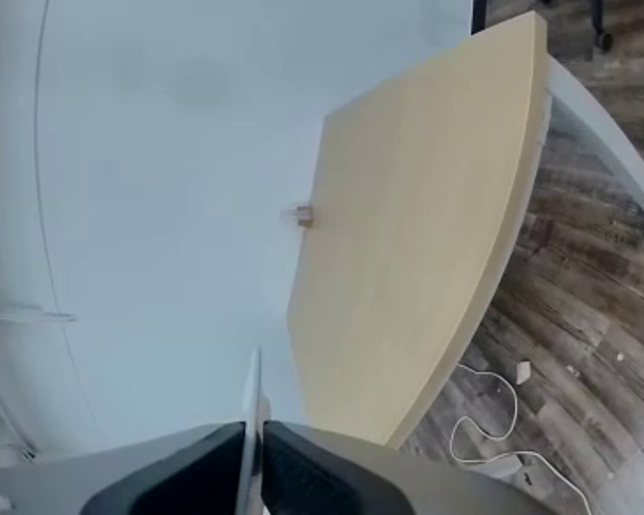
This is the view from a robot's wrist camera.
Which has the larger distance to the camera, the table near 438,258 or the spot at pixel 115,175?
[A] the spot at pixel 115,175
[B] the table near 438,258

[A]

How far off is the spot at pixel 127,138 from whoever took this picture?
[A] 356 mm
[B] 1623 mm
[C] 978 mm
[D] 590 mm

[C]

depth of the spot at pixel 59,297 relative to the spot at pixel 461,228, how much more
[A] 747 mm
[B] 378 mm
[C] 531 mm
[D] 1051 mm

[A]

